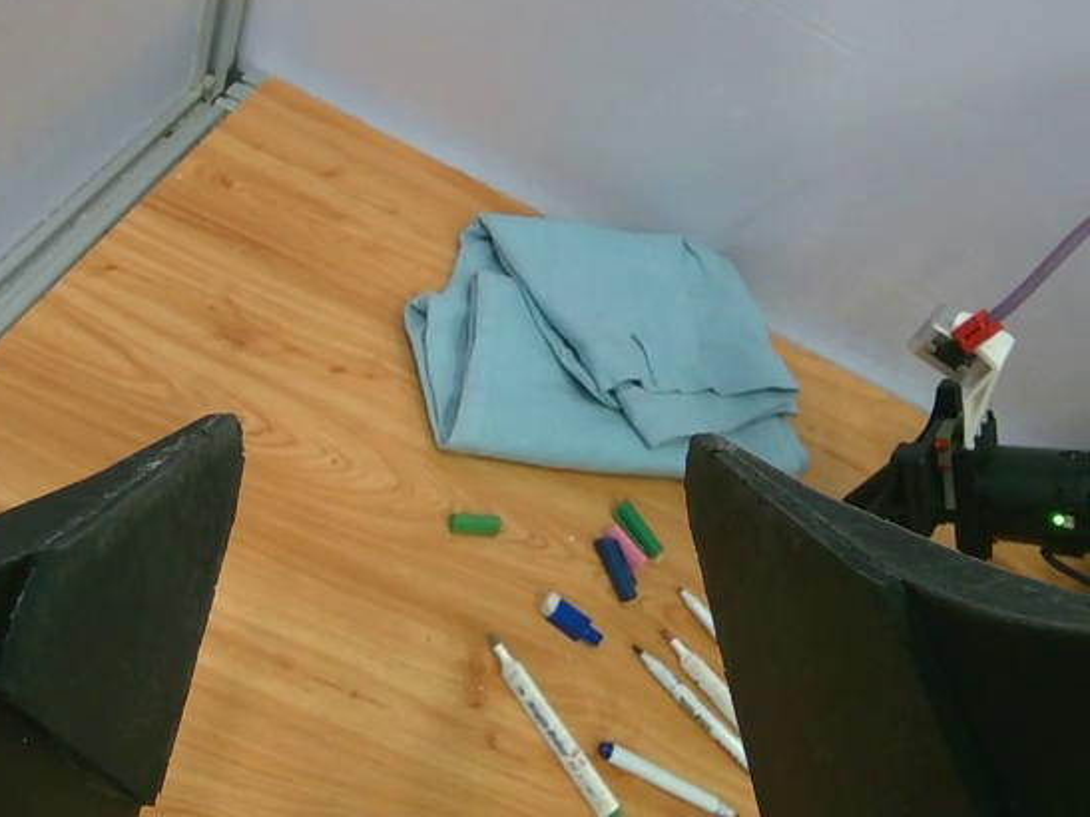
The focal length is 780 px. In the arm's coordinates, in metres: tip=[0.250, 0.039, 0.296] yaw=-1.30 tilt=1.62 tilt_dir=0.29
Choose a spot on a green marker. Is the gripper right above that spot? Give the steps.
Green marker: pixel (626, 513)
Spot straight below the gripper: (232, 790)
Gap right in the image ~ 0.217 m
Gap up in the image ~ 0.188 m
Image right, in the arm's axes = (cos(yaw), sin(yaw)) = (cos(-1.30), sin(-1.30)) = (0.267, -0.964)
Image up, in the arm's axes = (-sin(yaw), cos(yaw)) = (0.964, 0.267)
Move = gap right * image right + gap up * image up = 0.217 * (0.267, -0.964) + 0.188 * (0.964, 0.267) = (0.239, -0.159) m
New position = tip + move = (0.250, 0.039) + (0.239, -0.159) = (0.489, -0.120) m
Length of the move = sqrt(0.239**2 + (-0.159)**2) = 0.287 m
Lined up (within 0.02 m)? 0.287 >= 0.02, so no
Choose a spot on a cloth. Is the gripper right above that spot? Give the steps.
Cloth: pixel (578, 347)
Spot straight below the gripper: (232, 790)
Gap right in the image ~ 0.173 m
Gap up in the image ~ 0.294 m
Image right, in the arm's axes = (cos(yaw), sin(yaw)) = (cos(-1.30), sin(-1.30)) = (0.267, -0.964)
Image up, in the arm's axes = (-sin(yaw), cos(yaw)) = (0.964, 0.267)
Move = gap right * image right + gap up * image up = 0.173 * (0.267, -0.964) + 0.294 * (0.964, 0.267) = (0.330, -0.088) m
New position = tip + move = (0.250, 0.039) + (0.330, -0.088) = (0.580, -0.049) m
Length of the move = sqrt(0.330**2 + (-0.088)**2) = 0.342 m
Lined up (within 0.02 m)? 0.342 >= 0.02, so no
